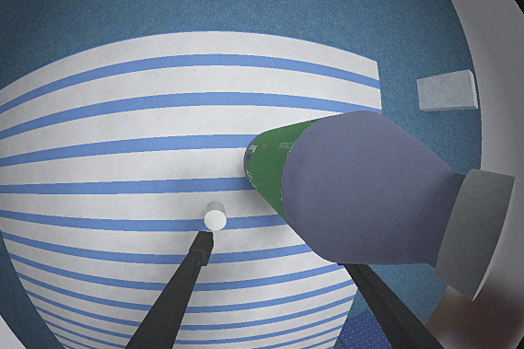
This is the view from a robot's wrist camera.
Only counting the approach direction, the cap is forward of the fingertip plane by 4.3 cm.
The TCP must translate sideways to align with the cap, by 4.4 cm to the left.
